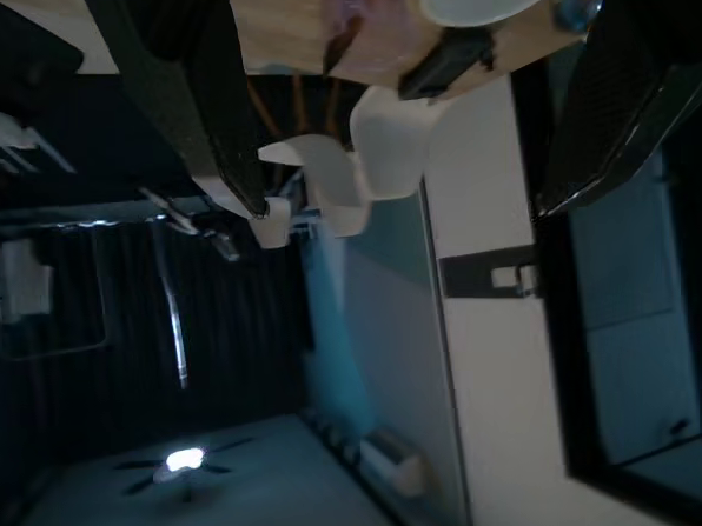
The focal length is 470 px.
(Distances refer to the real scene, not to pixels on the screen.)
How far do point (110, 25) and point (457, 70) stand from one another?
29.71 inches

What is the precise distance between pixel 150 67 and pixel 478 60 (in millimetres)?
768

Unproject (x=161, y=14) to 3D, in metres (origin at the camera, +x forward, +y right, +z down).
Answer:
(0.065, -0.026, -0.034)

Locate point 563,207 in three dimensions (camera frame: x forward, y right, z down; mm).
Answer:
(102, 47, -12)

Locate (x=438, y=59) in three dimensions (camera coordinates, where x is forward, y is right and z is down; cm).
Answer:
(69.9, 13.2, -30.6)

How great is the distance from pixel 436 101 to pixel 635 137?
92.3 cm

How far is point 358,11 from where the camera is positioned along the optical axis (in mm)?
478

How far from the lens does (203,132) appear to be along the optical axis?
75mm

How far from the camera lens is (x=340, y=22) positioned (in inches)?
19.09

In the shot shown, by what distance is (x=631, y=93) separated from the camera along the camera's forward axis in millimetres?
73

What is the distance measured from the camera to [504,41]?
2.267 ft

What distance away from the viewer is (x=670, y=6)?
6.8 centimetres

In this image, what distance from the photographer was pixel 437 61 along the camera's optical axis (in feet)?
2.315

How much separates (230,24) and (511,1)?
0.526m

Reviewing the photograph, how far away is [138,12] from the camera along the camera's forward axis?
0.201 ft

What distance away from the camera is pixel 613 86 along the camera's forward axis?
7.8 cm
